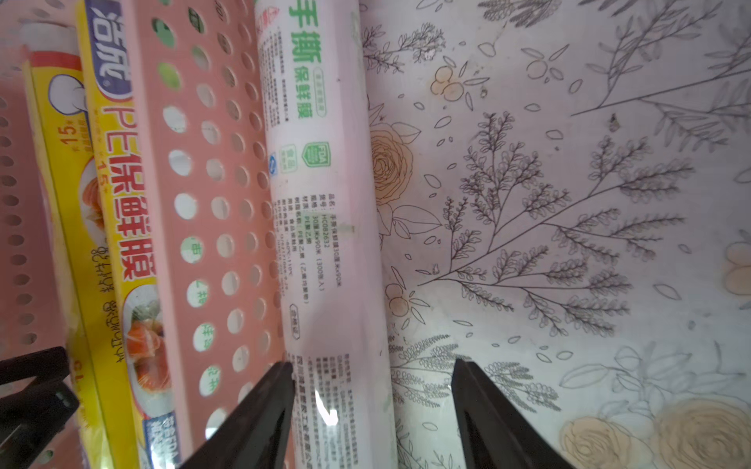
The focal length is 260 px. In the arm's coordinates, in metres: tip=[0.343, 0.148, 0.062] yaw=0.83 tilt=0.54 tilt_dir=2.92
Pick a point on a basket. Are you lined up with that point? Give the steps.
Basket: at (211, 182)
Where the gripper would land: (384, 358)
Gap right in the picture ≈ -0.063 m
Gap up in the picture ≈ 0.067 m
Picture right, in the arm's axes = (cos(yaw), sin(yaw)) = (cos(0.83), sin(0.83)) = (0.675, 0.738)
Picture up, in the arm's axes = (-sin(yaw), cos(yaw)) = (-0.738, 0.675)
Move = gap right · picture right + gap up · picture up = -0.063 · (0.675, 0.738) + 0.067 · (-0.738, 0.675) = (-0.092, -0.001) m
Goal = tip + move = (0.343, 0.148) + (-0.092, -0.001) = (0.251, 0.147) m
Distance to move = √((-0.092)² + (-0.001)²) = 0.092 m
Lined up (within 0.02 m)? 0.092 ≥ 0.02, so no
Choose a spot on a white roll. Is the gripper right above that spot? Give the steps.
White roll: at (325, 223)
Where the gripper would land: (384, 358)
Gap right in the picture ≈ -0.022 m
Gap up in the picture ≈ 0.053 m
Picture right, in the arm's axes = (cos(yaw), sin(yaw)) = (cos(0.83), sin(0.83)) = (0.675, 0.738)
Picture up, in the arm's axes = (-sin(yaw), cos(yaw)) = (-0.738, 0.675)
Move = gap right · picture right + gap up · picture up = -0.022 · (0.675, 0.738) + 0.053 · (-0.738, 0.675) = (-0.054, 0.020) m
Goal = tip + move = (0.343, 0.148) + (-0.054, 0.020) = (0.289, 0.168) m
Distance to move = √((-0.054)² + 0.020²) = 0.058 m
Lined up (within 0.02 m)? 0.058 ≥ 0.02, so no
